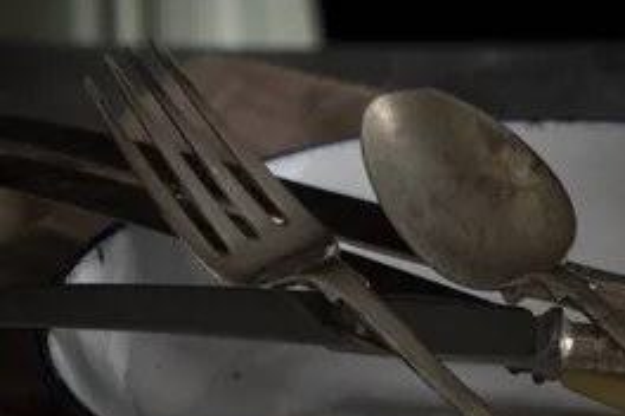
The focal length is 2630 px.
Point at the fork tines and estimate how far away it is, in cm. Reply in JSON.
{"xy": [204, 161], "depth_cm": 70.0}
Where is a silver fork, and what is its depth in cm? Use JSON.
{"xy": [256, 218], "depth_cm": 68.7}
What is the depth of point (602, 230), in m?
0.80
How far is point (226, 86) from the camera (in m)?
0.90
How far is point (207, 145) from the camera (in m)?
0.70
